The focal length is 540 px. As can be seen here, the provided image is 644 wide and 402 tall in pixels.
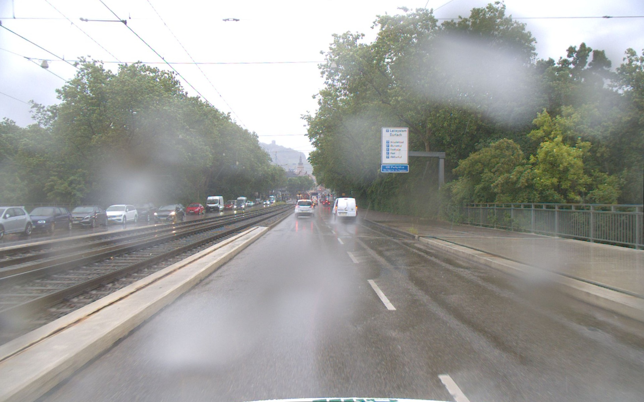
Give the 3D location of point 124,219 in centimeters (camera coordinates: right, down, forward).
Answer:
(-1538, 160, 4118)

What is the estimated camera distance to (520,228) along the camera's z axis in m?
23.9

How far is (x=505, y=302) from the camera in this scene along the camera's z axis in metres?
8.34

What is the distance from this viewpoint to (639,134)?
2514 cm

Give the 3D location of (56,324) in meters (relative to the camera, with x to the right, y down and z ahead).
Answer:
(-2.98, 1.33, 5.96)

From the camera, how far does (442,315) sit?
24.2 feet

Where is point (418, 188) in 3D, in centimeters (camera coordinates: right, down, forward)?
(694, -71, 4134)

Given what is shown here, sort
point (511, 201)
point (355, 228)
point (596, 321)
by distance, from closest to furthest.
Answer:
point (596, 321) → point (511, 201) → point (355, 228)

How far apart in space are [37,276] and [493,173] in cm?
2333

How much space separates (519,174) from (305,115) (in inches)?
1804

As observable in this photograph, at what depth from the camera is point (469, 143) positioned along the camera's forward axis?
40.0 m

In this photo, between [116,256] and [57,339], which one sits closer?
[57,339]

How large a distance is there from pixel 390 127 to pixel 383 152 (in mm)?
1789

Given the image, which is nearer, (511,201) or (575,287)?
(575,287)

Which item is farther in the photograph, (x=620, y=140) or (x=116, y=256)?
(x=620, y=140)

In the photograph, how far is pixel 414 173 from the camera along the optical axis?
41349 millimetres

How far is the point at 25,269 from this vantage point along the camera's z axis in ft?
35.1

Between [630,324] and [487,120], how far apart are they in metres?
34.0

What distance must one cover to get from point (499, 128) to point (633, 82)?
33.6 ft

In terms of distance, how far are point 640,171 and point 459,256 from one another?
12559mm

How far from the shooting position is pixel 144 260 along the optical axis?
537 inches

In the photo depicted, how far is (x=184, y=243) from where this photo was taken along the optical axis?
18.3 metres

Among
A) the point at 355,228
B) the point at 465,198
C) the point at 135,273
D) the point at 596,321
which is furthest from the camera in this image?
the point at 355,228
